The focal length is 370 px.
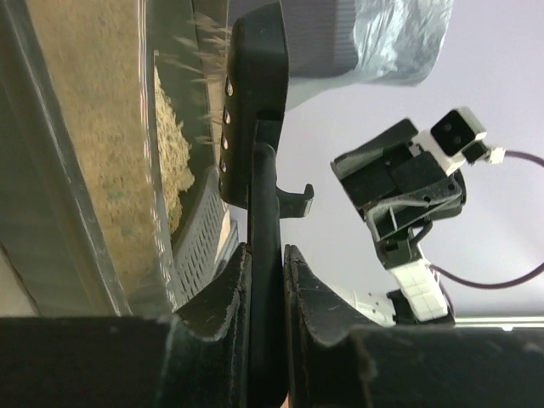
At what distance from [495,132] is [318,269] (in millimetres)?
543

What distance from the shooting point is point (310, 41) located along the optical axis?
360 millimetres

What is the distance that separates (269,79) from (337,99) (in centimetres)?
74.2

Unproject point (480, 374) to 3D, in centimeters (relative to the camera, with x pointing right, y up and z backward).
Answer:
(1.9, -1.5, -3.2)

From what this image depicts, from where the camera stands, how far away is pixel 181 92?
358 mm

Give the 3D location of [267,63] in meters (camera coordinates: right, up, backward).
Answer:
(-0.002, 0.061, -0.159)

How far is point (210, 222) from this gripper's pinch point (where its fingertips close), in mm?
206

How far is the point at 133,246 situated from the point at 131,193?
0.03 metres

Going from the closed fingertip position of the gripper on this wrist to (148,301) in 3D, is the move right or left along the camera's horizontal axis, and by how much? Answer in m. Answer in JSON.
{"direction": "left", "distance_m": 0.064}

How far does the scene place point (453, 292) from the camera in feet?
3.25

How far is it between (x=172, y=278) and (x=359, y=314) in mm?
131

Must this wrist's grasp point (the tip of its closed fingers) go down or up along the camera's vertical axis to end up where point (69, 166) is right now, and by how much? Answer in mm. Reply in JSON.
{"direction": "up", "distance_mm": 34}

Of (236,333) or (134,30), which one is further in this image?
(134,30)

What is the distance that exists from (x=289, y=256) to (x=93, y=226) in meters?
0.09

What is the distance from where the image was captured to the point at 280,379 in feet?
0.31

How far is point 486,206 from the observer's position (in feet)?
3.00

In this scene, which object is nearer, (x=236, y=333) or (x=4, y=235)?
(x=236, y=333)

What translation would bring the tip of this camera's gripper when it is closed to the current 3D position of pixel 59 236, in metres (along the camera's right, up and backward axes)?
(-0.093, 0.005, -0.011)

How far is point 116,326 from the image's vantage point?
0.04 metres

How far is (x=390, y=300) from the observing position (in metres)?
0.69

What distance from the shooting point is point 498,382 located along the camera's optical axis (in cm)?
3.2

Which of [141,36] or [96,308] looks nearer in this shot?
[141,36]

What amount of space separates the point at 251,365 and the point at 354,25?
0.960 feet

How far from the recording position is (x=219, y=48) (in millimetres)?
333

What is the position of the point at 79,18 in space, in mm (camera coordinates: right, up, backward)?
(-66, 64, -124)

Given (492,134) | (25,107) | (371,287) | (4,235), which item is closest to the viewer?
(25,107)

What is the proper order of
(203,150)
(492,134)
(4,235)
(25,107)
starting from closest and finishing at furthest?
1. (25,107)
2. (4,235)
3. (203,150)
4. (492,134)
